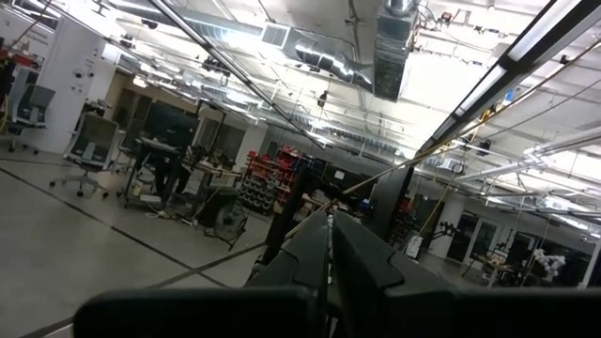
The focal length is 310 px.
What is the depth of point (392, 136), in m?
4.764
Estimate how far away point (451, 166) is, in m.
4.629
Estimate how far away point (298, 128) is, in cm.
493.8
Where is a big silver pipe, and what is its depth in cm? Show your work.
Pixel: (394, 47)
Edge pixels: (375, 44), (408, 51)
Size in pixels = √((408 - 375)² + (51 - 44)²) = 34 px
Actual size ≈ 29.6 cm
Distance = focal length · actual size / size in pixels = 310 · 29.6 / 34 = 269.9 cm
